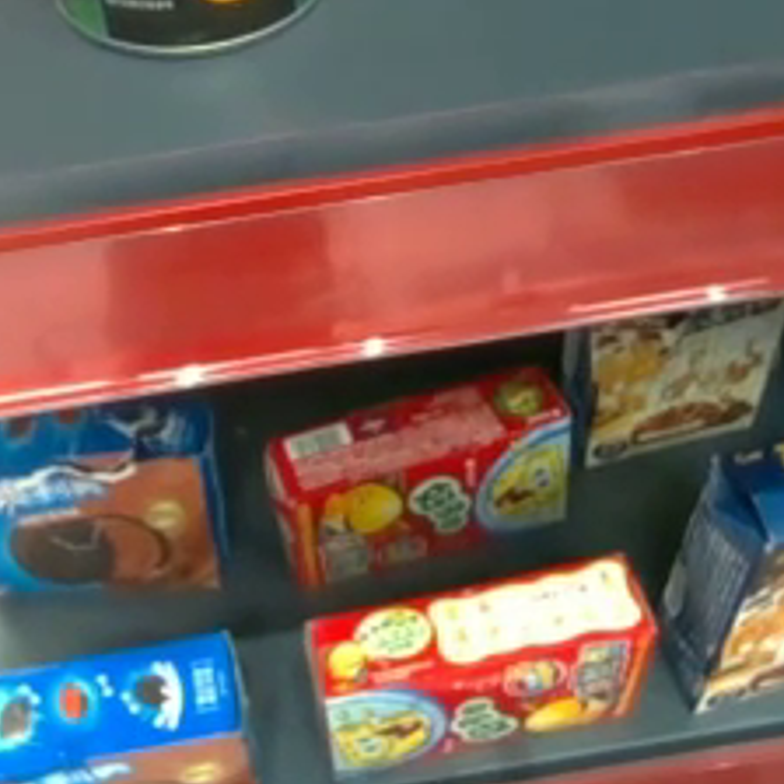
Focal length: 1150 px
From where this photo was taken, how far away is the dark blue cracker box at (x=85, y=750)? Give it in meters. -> 0.471 meters
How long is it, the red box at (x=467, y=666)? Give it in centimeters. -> 14.6 centimeters
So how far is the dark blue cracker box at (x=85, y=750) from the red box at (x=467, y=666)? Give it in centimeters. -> 16.4 centimeters
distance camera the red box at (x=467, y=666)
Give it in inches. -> 19.2 inches
